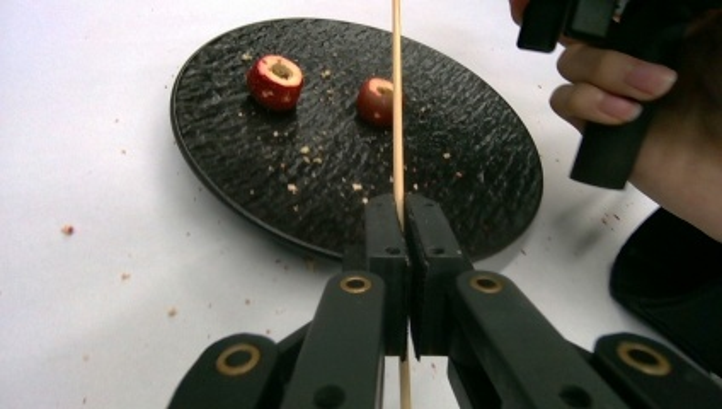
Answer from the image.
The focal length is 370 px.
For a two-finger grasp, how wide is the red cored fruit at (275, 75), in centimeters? Just about 2.8 cm.
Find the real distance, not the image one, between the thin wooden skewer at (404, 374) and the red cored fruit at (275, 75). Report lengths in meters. The distance is about 0.163 m.
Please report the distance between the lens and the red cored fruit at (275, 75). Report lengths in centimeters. I'd say 19.6 cm.
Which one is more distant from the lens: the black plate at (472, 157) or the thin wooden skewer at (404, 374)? The black plate lies farther out.
